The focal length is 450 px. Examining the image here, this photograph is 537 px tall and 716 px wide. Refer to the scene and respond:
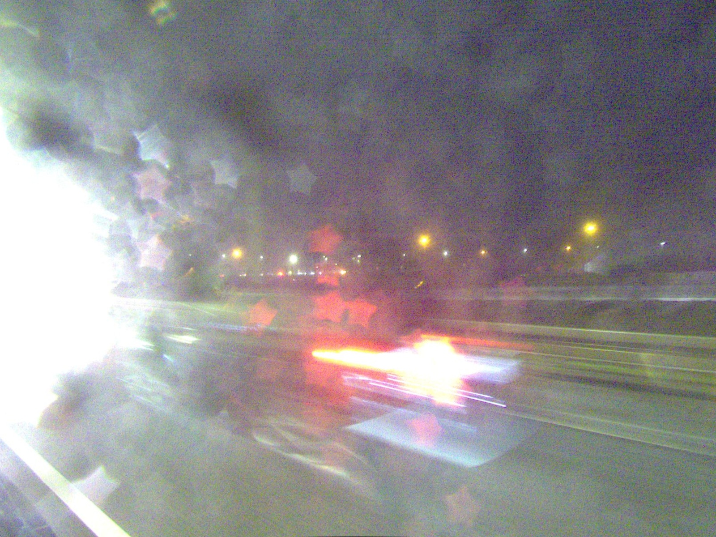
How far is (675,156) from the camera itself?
9.36 metres

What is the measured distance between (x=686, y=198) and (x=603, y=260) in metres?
2.26

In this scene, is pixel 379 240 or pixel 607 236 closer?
pixel 607 236

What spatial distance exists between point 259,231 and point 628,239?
8997 millimetres

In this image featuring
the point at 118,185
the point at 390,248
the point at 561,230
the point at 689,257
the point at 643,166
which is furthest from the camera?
the point at 390,248

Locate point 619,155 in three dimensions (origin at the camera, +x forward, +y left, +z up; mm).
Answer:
(11007, -6442, 2705)

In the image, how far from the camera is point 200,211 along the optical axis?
111 inches

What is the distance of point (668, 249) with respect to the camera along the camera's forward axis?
1014 centimetres

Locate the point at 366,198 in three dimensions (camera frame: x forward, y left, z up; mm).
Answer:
(22196, -426, 3369)

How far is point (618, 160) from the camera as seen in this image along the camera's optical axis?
10876 mm

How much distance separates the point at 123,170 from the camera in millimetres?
18526

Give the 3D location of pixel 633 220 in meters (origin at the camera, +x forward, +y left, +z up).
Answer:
(10.60, -6.54, 1.10)

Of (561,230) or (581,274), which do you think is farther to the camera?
(561,230)

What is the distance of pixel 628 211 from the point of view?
1104 centimetres

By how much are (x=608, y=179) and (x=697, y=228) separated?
2.44 m

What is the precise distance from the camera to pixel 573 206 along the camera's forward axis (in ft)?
35.6

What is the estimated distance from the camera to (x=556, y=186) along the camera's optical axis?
11101 mm

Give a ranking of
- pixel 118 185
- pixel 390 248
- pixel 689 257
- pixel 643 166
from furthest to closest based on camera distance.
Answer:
pixel 390 248 > pixel 118 185 > pixel 689 257 > pixel 643 166

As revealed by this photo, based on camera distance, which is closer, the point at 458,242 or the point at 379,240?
the point at 458,242

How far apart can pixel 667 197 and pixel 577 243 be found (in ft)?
11.6

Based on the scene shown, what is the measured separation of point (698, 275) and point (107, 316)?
55.7 ft

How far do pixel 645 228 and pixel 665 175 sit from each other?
1.52m

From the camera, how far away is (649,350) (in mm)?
4320
